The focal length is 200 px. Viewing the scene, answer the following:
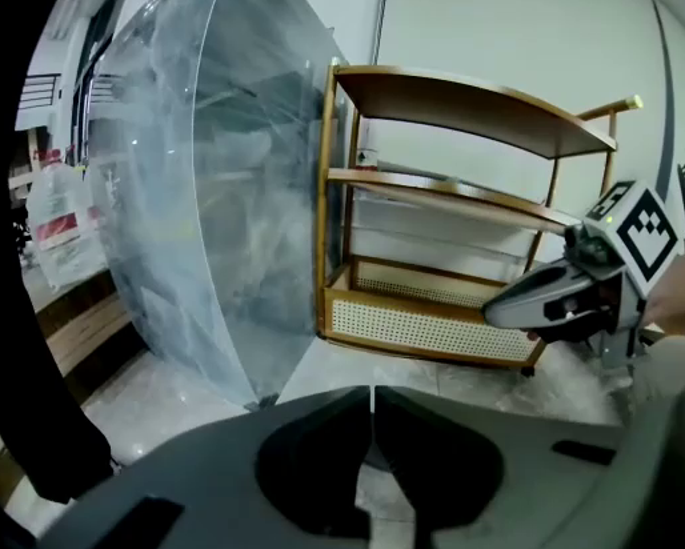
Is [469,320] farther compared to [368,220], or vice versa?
[368,220]

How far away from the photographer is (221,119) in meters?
0.186

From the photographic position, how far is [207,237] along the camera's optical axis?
214 mm

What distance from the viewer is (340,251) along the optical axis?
2.317 ft

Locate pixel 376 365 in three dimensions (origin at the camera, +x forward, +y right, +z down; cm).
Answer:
(50.9, 8.9, 25.0)

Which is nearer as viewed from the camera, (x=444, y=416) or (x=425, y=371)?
(x=444, y=416)

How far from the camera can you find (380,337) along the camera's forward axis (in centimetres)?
50.2

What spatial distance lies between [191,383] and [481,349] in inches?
29.85

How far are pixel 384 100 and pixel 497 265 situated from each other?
0.643 metres

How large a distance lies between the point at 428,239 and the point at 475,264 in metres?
0.200

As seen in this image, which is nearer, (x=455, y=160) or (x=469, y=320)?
(x=469, y=320)

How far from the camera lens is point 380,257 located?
72.2cm

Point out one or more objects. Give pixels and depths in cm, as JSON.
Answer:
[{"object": "grey translucent panel", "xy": [207, 181], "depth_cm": 19.7}]

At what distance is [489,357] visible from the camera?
43.1 centimetres

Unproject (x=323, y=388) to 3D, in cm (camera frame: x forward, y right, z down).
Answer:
(44.4, -5.2, 27.4)

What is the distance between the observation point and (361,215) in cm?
67.3

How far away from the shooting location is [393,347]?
502 mm

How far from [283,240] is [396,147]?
2.029ft
